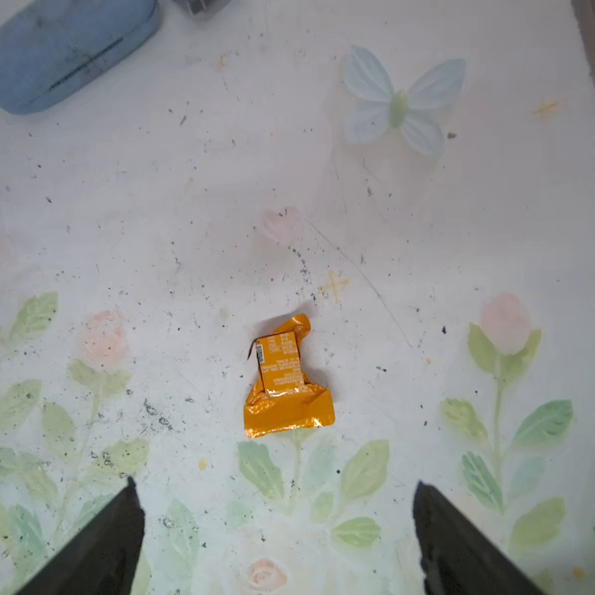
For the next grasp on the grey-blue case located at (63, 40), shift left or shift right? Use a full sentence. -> To line up with the grey-blue case, the gripper must shift left.
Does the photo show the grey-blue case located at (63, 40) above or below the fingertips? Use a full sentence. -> The grey-blue case located at (63, 40) appears above the fingertips in the photo.
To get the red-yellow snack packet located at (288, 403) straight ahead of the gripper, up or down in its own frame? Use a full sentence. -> For pointing at the red-yellow snack packet located at (288, 403), the required vertical shift in gripper coordinates is down.
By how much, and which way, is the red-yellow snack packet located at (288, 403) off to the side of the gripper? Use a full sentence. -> The left/right gap between the gripper fingers and the red-yellow snack packet measures 1 centimeter right.
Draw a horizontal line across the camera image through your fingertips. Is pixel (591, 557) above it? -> No.
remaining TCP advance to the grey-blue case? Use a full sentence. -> Only counting the approach direction, the grey-blue case is forward of the fingertip plane by 27 centimeters.
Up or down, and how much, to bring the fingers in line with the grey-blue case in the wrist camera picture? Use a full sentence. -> The gripper's vertical error to the grey-blue case, expressed in its own frame, is 15 centimeters up.
